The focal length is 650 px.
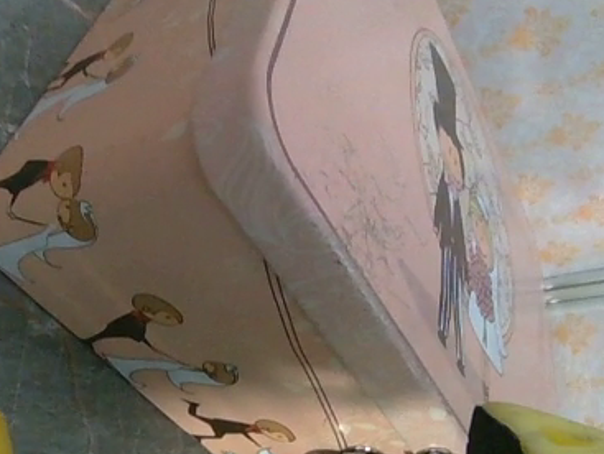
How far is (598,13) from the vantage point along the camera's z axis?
1.931ft

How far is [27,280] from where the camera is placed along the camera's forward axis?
0.501 ft

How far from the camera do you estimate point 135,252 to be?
5.35 inches

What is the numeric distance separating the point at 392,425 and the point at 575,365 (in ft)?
2.60

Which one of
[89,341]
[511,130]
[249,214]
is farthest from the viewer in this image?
[511,130]

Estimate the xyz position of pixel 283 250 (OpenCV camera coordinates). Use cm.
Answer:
(-0.4, 0.5, 12.6)

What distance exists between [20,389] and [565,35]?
0.59 m

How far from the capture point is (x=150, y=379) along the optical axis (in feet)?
0.59

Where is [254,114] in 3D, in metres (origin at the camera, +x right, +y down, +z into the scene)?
(-0.008, -0.019, 0.111)

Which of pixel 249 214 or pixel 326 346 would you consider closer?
pixel 249 214

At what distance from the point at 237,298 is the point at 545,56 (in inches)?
22.49

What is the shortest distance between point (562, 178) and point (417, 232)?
0.65 m

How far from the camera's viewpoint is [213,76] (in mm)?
121

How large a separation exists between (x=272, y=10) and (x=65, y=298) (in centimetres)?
8.5

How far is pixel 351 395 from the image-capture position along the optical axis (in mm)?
163

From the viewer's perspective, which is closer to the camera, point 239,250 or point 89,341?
point 239,250

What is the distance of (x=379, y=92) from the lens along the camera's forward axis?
17.1 centimetres

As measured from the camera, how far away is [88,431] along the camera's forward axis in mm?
169

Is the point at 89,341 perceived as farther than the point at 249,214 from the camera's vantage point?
Yes

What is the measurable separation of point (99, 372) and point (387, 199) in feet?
0.30

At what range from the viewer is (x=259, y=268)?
0.13 meters

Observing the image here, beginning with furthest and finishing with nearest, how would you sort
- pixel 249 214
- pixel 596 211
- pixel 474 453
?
1. pixel 596 211
2. pixel 249 214
3. pixel 474 453

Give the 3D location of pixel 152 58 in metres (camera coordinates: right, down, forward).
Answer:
(-0.035, -0.039, 0.146)
